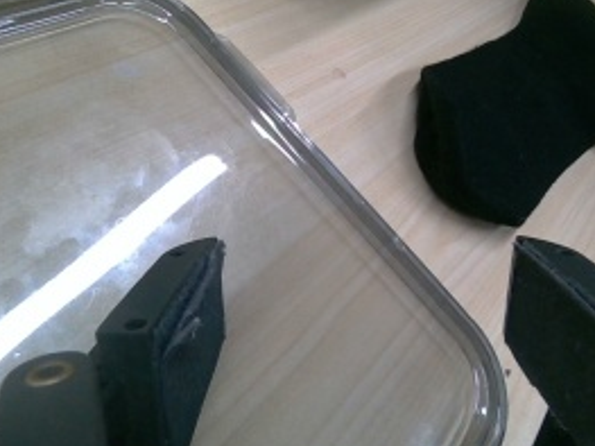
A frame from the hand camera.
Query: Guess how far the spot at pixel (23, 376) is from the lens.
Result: 6.6 cm
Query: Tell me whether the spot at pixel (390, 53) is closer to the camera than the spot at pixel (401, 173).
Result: no
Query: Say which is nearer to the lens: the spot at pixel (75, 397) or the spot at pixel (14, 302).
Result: the spot at pixel (75, 397)
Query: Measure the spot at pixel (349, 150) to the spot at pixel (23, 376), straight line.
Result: 14.6 cm
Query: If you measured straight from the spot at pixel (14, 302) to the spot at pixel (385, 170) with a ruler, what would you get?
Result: 13.4 cm
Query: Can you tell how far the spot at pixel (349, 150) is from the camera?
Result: 19.1 cm
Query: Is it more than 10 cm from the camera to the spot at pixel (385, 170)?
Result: yes
